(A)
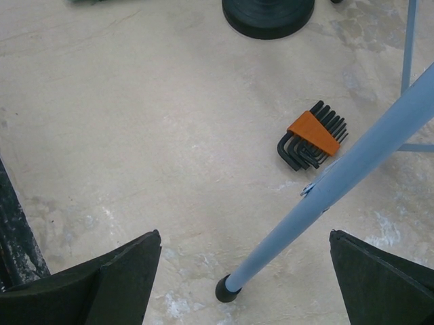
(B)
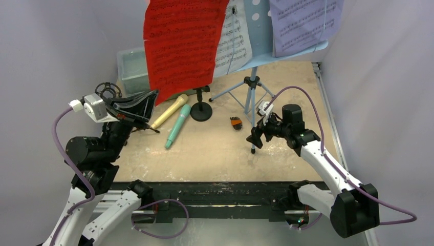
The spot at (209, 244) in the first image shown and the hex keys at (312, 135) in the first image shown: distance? 14cm.
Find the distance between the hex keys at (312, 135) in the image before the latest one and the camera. 28cm.
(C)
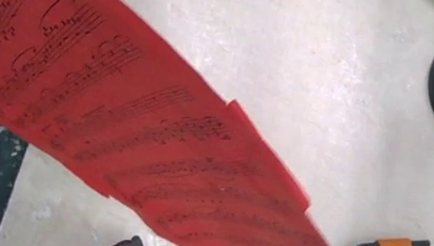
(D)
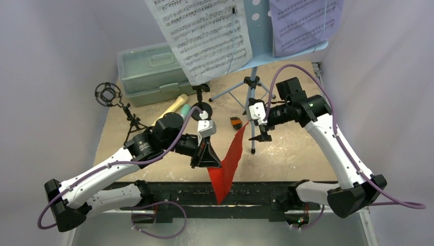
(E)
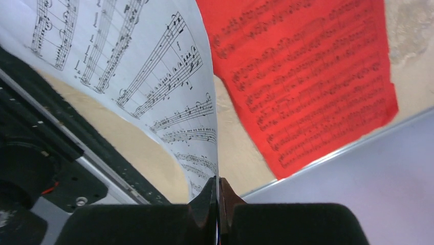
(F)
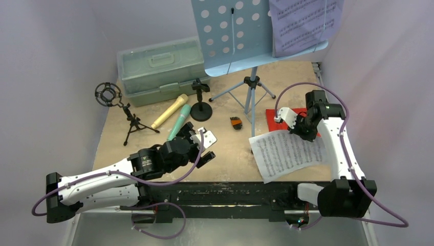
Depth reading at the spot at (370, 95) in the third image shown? 44cm.
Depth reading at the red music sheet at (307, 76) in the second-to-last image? 28cm.
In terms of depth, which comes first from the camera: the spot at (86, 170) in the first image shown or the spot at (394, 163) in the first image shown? The spot at (394, 163) in the first image shown.
